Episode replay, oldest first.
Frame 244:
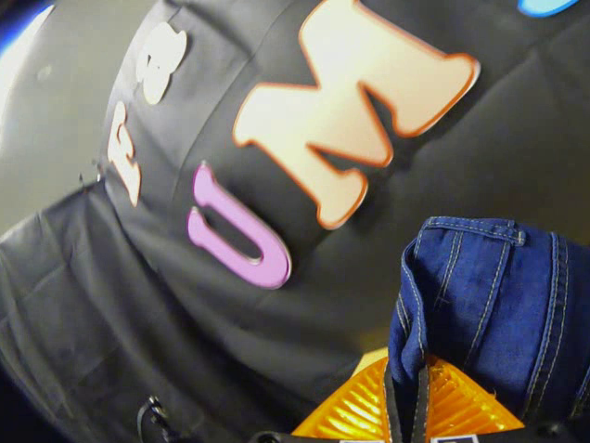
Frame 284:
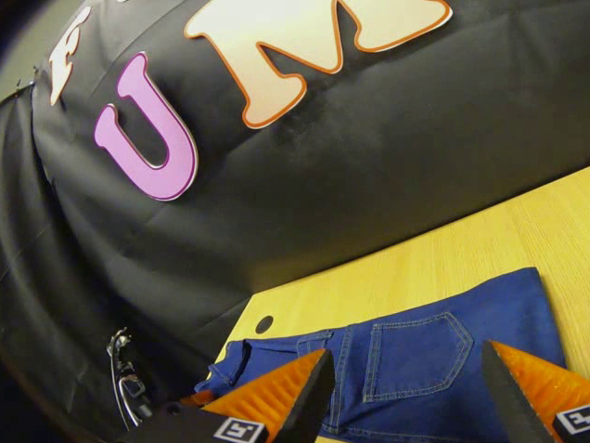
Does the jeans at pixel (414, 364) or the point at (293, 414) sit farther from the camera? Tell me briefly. The jeans at pixel (414, 364).
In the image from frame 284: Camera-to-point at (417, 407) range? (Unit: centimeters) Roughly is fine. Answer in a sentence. That's 20 cm.
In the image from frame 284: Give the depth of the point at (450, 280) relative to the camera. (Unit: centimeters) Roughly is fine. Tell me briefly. 33 cm from the camera.
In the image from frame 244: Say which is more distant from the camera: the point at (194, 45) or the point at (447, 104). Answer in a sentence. The point at (194, 45) is the farther one.
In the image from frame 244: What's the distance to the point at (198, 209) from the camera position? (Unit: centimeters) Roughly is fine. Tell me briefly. Estimated at 67 cm.
